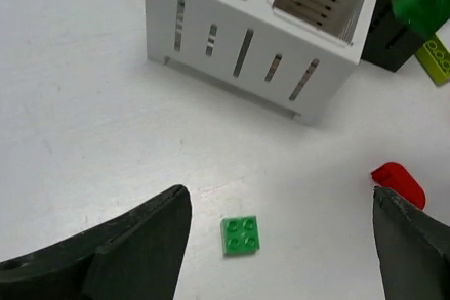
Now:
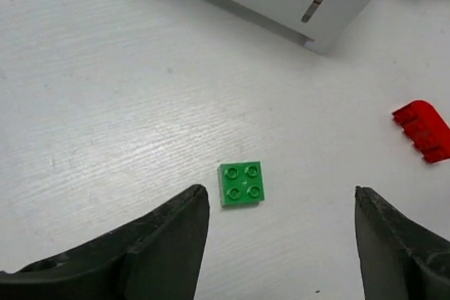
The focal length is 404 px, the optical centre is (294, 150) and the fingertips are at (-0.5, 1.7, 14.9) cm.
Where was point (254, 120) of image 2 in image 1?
[252, 182]
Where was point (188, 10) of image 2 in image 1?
[197, 93]
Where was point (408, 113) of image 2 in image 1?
[382, 173]
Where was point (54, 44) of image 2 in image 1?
[91, 123]
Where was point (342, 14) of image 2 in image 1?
[321, 94]
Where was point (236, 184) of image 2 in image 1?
[236, 235]
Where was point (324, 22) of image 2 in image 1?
[307, 100]
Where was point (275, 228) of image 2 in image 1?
[269, 274]
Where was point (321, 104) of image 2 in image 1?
[308, 167]
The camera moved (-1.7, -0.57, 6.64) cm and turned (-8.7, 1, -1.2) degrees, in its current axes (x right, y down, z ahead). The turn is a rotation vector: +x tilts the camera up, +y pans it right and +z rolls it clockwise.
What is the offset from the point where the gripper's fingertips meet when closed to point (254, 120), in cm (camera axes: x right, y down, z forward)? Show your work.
Same point in image 1: (252, 182)
Lens distortion: small
With the camera's turn undone = (252, 182) rotated by (8.7, -1, 1.2) degrees = (245, 120)
Parallax in x = 245 - 254 = -9 px, too small to triangulate
Depth by eye ≈ 34.7 cm
Right of the camera = (x - centre x) · depth / focal length = (254 - 294) · 34.7 / 404 = -3.4 cm
Down from the camera = (y - centre y) · depth / focal length = (120 - 150) · 34.7 / 404 = -2.6 cm
From the fingertips = (right, down, depth) - fingertips = (-3.4, -2.6, 34.7) - (-0.5, 1.7, 14.9) = (-2.9, -4.3, 19.8) cm
Is that point where the fingertips would close? no
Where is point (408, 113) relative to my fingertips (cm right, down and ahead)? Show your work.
Same point in image 1: (382, 173)
Lens distortion: small
With the camera's turn undone = (382, 173) rotated by (8.7, -1, 1.2) degrees = (375, 113)
Parallax in x = 375 - 408 = -33 px
Pixels from centre = 375 - 294 = 81 px
Depth = (focal length · move right - pixels from centre · move ahead) / parallax = (404 · (-1.7) - 81 · 6.64) / (-33) = (-686.8 - 537.84) / (-33) = -1224.64 / (-33) = 37.1 cm
Right of the camera = (x - centre x) · depth / focal length = (408 - 294) · 37.1 / 404 = 10.5 cm
Down from the camera = (y - centre y) · depth / focal length = (113 - 150) · 37.1 / 404 = -3.4 cm
From the fingertips = (right, down, depth) - fingertips = (10.5, -3.4, 37.1) - (-0.5, 1.7, 14.9) = (11.0, -5.1, 22.2) cm
Is that point where the fingertips would close? no
